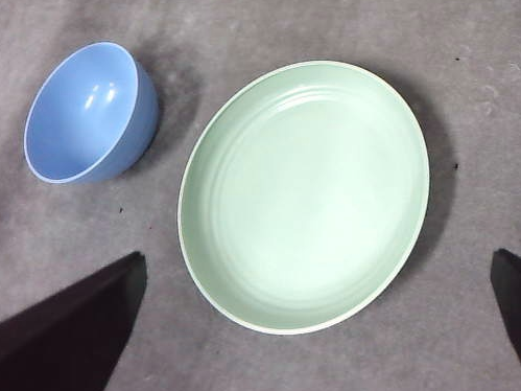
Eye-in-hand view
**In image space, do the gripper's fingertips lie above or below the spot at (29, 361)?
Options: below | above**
above

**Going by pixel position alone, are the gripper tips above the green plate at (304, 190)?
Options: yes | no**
no

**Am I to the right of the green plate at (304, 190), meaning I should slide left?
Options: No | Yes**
Yes

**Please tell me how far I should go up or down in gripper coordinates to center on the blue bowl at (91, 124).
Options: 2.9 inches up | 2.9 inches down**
2.9 inches down

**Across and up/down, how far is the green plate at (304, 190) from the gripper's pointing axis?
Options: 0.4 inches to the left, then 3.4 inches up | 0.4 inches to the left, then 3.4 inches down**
0.4 inches to the left, then 3.4 inches down

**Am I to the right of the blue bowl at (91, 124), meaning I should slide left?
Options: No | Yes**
Yes

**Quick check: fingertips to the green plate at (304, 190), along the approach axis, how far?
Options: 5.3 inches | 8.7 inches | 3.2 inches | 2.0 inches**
8.7 inches

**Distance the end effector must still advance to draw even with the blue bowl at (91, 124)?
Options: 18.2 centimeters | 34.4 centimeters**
34.4 centimeters

